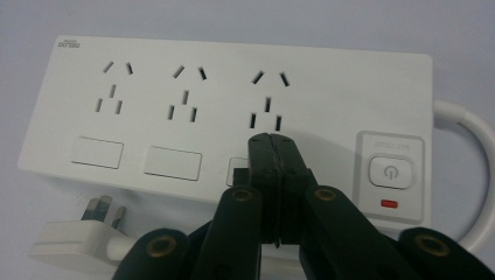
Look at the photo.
> If fog creeps into the image from the bottom edge, which of the small button at [390, 170] or the white rectangular plastic power strip is swallowed first?
the small button
> To find the white rectangular plastic power strip in the image after spotting the small button at [390, 170], should I look right or left?
left
> In the picture, if the small button at [390, 170] slid a little to the left, would the sideways gap between the small button at [390, 170] and the white rectangular plastic power strip widen?
no
> If this photo were flipped upside down, would the small button at [390, 170] appear below the white rectangular plastic power strip?
no
